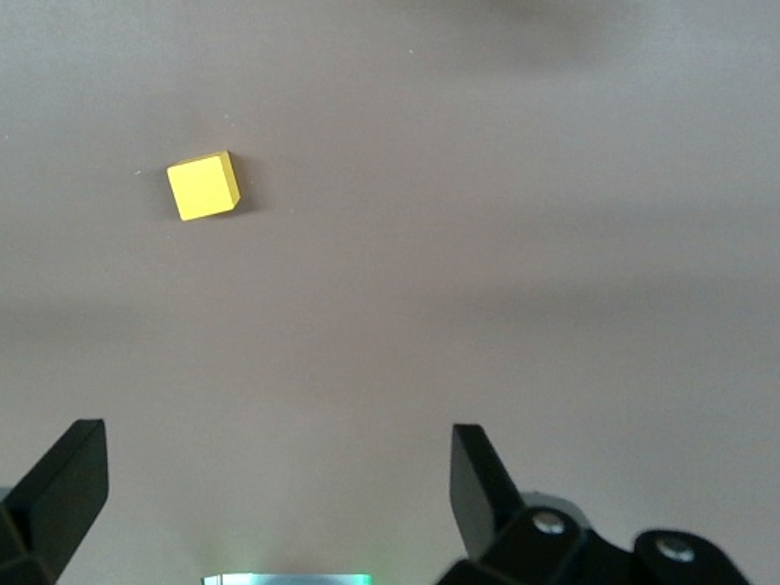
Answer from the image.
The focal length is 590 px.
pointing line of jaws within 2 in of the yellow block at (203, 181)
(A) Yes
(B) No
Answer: (B) No
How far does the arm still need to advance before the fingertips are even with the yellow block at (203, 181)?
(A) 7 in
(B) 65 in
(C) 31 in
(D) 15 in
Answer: (D) 15 in
